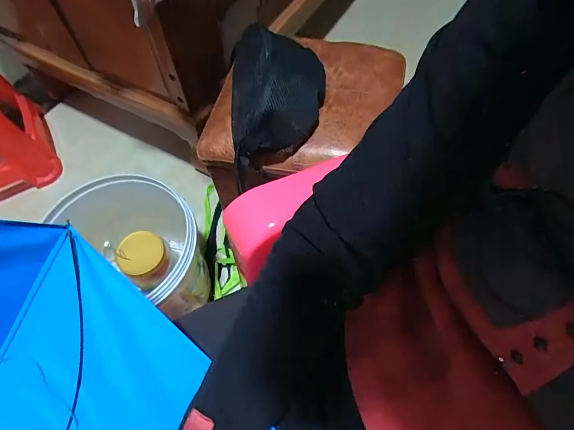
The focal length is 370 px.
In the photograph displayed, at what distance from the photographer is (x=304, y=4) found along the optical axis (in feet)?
2.796

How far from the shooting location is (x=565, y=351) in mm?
165

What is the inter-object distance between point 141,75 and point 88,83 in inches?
7.95

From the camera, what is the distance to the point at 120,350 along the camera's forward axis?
310mm

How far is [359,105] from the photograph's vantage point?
0.594 metres

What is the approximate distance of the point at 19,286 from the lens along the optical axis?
305 millimetres

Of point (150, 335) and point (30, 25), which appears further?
point (30, 25)

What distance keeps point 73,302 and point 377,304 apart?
9.67 inches

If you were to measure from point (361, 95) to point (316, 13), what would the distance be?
48.0 centimetres

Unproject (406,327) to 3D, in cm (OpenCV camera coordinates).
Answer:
(7.9, 7.4, 24.2)

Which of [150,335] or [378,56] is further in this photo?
[378,56]

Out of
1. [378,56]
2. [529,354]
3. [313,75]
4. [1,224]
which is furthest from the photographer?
[378,56]

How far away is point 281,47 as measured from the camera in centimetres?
59.8

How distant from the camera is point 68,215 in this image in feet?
2.240

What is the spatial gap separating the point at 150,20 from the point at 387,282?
50.4 centimetres

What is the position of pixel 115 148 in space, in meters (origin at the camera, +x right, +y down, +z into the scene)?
(-0.463, -0.180, 0.995)

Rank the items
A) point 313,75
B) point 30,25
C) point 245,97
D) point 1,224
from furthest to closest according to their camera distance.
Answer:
point 30,25, point 313,75, point 245,97, point 1,224

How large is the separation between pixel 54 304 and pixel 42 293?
0.041 ft

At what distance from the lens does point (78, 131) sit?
3.338 ft

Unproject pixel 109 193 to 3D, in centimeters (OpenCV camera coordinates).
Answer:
(-32.1, -4.0, 66.8)

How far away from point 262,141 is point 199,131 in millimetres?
303

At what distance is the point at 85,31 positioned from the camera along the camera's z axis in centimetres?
66.8

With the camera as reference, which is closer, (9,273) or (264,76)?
(9,273)
